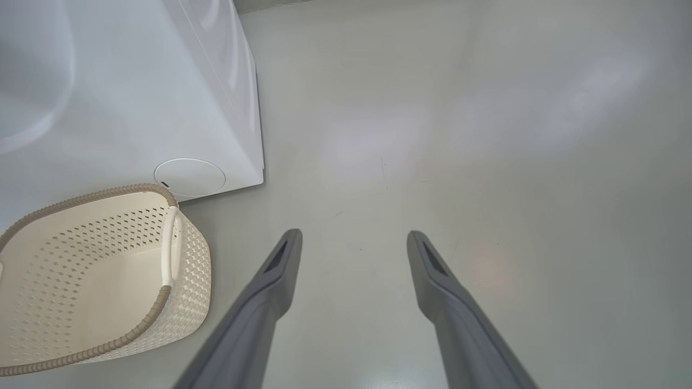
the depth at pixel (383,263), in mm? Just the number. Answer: 480
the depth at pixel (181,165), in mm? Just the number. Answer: 431
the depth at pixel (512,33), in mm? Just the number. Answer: 837
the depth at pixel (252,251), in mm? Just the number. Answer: 498
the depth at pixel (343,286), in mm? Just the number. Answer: 462
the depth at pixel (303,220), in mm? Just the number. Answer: 526
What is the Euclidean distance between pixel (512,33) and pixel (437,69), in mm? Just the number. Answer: 348
